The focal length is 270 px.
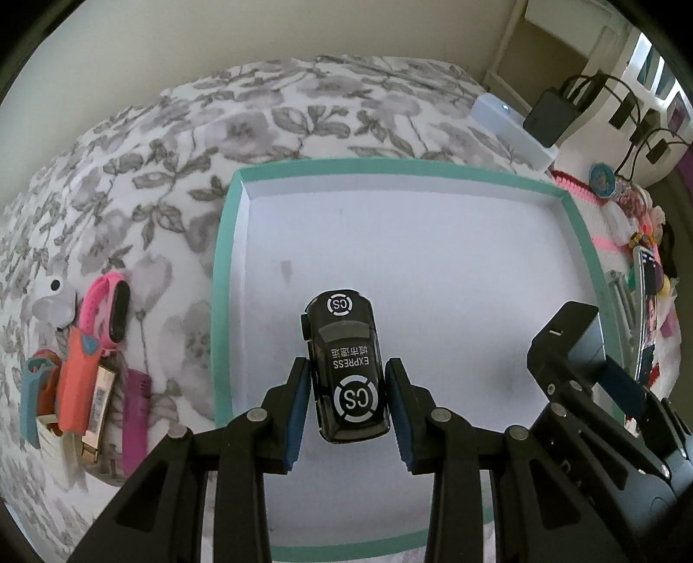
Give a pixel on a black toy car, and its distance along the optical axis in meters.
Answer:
[347, 368], 0.103 meters

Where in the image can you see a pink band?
(105,308)

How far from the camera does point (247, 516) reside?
4.0 centimetres

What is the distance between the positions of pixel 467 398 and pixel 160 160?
330mm

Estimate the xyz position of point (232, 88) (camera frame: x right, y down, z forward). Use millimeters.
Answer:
(-142, -263, 235)

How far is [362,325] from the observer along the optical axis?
0.372 ft

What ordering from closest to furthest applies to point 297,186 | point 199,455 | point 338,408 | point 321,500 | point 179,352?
point 199,455
point 338,408
point 321,500
point 179,352
point 297,186

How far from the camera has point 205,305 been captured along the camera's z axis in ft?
0.508

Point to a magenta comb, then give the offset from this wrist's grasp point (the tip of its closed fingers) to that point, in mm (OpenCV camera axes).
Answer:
[137,416], offset (-134, 42, -11)

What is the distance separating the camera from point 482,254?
6.94 inches

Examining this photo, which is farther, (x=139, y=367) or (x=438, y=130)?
(x=438, y=130)

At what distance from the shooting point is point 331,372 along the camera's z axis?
10.2cm

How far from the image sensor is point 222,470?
0.170 ft

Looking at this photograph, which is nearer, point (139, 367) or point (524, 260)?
point (139, 367)

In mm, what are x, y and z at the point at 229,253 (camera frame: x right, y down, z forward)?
(-68, -26, 145)

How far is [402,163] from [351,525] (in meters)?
0.237

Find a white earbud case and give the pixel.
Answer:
(54, 303)

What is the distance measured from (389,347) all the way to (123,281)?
192mm

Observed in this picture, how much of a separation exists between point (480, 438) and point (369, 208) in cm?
15.8

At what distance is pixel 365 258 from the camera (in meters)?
0.168

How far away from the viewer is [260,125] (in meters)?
0.205

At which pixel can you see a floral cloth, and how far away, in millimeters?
[260,121], 205 millimeters
